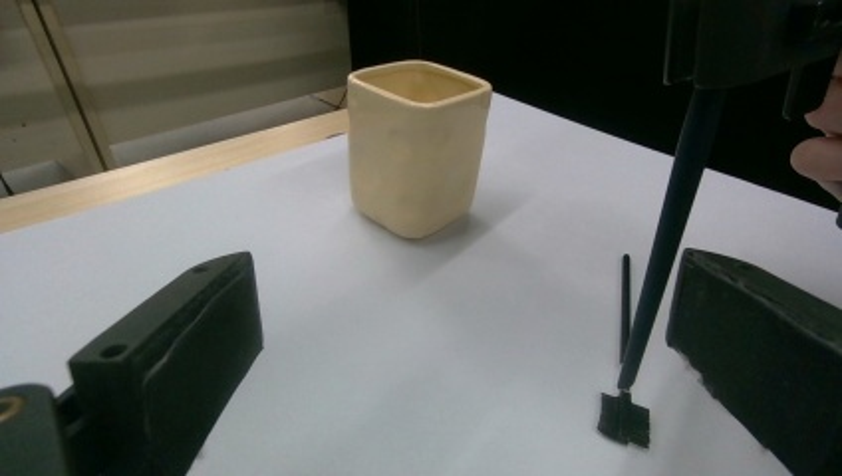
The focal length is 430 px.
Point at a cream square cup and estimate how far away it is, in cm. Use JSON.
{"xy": [404, 193], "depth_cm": 30.1}
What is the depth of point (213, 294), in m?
0.073
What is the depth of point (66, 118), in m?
1.175
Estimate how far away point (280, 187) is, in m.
0.381
